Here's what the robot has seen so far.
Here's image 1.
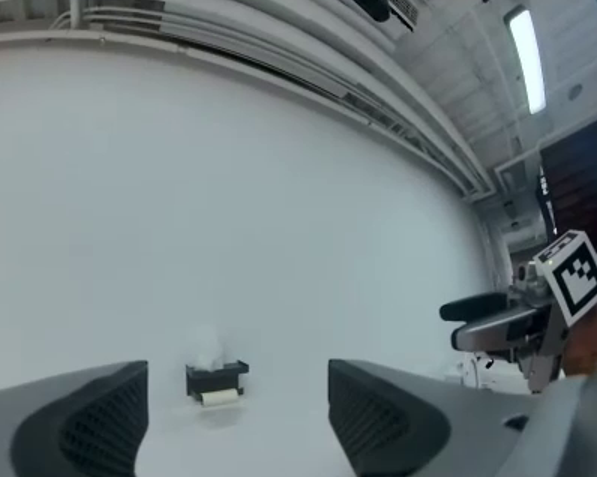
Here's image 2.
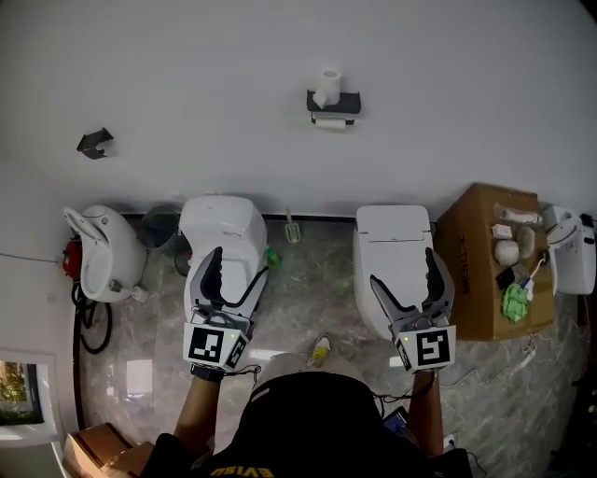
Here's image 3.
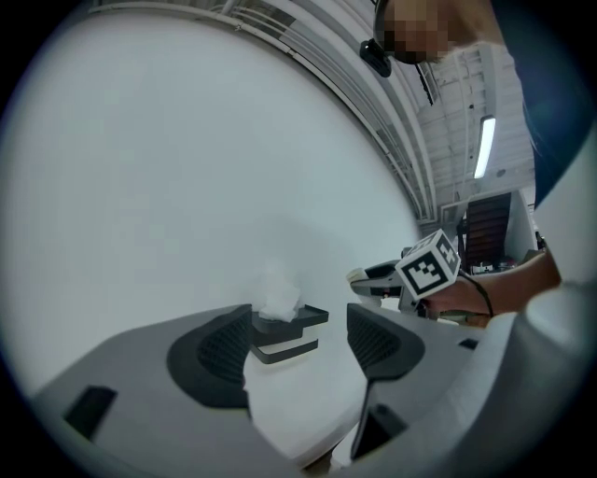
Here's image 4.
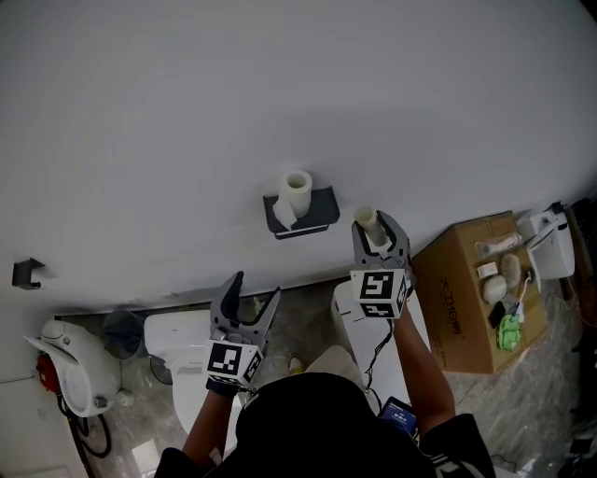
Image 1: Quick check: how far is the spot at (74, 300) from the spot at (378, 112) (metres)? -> The distance is about 2.088m.
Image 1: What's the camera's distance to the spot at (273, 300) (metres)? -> Roughly 0.775m from the viewpoint.
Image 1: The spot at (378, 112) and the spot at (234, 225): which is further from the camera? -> The spot at (378, 112) is farther.
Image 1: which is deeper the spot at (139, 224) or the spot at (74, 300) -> The spot at (139, 224) is further away.
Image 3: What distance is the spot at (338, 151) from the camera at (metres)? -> Approximately 0.637m.
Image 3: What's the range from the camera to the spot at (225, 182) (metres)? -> 0.279m from the camera.
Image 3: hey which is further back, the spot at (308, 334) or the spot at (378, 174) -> The spot at (378, 174) is further away.
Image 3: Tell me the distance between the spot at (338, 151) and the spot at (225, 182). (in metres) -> About 0.603m.
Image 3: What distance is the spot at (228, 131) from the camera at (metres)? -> Somewhere near 0.291m.
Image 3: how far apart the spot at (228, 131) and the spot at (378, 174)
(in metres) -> approx 1.194m
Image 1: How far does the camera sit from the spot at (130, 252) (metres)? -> Approximately 0.524m.
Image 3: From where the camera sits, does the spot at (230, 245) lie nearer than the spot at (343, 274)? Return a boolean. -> true
